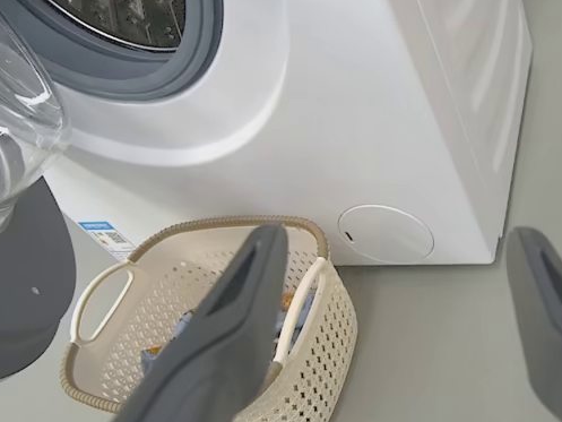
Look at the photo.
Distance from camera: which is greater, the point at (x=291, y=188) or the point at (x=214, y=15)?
point at (x=291, y=188)
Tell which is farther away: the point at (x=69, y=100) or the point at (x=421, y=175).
point at (x=69, y=100)
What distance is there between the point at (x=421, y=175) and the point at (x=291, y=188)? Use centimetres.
14.9
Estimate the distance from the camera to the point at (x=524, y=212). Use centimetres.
62.0
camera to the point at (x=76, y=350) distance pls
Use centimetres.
63.7
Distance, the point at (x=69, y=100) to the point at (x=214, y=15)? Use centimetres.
25.0
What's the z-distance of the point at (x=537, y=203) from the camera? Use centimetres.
62.0
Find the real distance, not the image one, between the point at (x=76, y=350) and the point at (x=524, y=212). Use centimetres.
50.6
